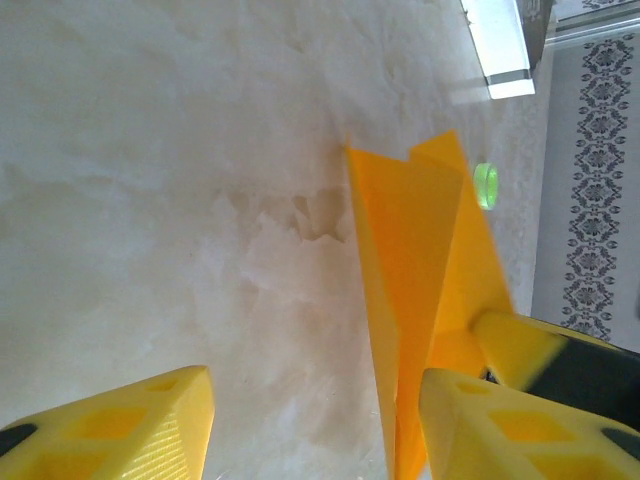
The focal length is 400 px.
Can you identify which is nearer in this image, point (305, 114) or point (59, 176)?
point (59, 176)

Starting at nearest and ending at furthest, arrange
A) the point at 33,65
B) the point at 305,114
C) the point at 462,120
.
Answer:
1. the point at 33,65
2. the point at 305,114
3. the point at 462,120

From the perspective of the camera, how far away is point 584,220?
0.672 meters

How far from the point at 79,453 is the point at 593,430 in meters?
0.081

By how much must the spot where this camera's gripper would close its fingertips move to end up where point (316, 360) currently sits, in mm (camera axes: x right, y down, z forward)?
(1, 25, 106)

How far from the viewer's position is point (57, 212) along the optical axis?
10.5cm

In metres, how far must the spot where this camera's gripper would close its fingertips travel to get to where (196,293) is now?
0.066

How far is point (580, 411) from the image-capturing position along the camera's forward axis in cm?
7.0

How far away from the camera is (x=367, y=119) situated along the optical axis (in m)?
0.222

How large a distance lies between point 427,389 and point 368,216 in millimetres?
108

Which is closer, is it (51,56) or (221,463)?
(51,56)

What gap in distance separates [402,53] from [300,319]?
0.181 metres

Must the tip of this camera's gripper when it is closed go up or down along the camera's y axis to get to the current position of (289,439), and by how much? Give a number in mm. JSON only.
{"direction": "down", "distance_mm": 59}

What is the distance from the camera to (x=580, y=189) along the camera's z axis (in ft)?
2.236

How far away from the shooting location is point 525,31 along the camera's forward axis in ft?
1.104

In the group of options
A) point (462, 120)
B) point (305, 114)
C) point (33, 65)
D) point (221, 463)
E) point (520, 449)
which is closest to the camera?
point (520, 449)

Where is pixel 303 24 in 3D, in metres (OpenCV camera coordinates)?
(-0.004, -0.099, 0.176)

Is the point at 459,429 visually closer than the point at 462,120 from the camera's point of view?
Yes

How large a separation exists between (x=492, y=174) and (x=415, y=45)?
17.3 cm

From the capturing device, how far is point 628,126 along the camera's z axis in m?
0.652

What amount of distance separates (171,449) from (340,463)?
0.598 feet

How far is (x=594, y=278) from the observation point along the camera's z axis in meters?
0.653

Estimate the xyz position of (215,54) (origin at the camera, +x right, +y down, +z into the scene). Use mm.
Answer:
(-35, -68, 141)

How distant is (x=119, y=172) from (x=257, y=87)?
0.068m

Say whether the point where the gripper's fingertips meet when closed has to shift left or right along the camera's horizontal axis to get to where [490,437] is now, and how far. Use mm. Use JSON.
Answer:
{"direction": "right", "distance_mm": 27}

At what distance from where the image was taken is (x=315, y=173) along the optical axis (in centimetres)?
18.9

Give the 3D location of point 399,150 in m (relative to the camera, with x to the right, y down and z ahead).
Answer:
(0.056, -0.060, 0.255)
